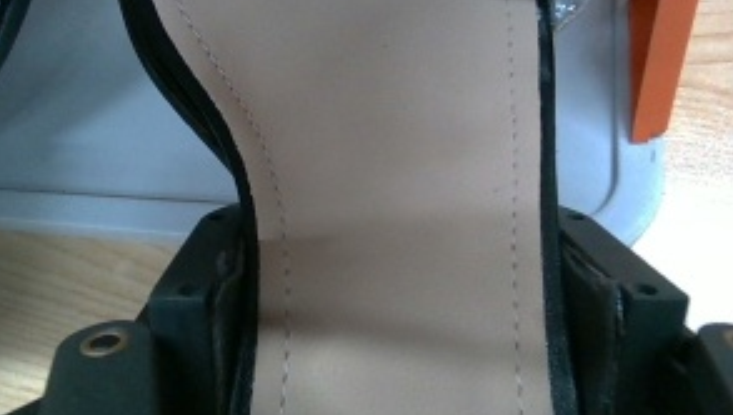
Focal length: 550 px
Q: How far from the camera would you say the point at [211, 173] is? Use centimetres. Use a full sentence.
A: From the lens, the point at [211, 173] is about 15.0 centimetres away.
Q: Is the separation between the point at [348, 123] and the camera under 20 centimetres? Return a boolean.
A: True
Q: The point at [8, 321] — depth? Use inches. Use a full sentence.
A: The point at [8, 321] lies at roughly 6.3 inches from the camera.
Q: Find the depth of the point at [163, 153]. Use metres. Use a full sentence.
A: The distance between the lens and the point at [163, 153] is 0.155 metres.
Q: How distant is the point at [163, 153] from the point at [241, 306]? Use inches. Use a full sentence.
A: Measured point to point, the point at [241, 306] and the point at [163, 153] are 3.7 inches apart.
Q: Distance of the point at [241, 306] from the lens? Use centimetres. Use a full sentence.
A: The depth of the point at [241, 306] is 7.6 centimetres.
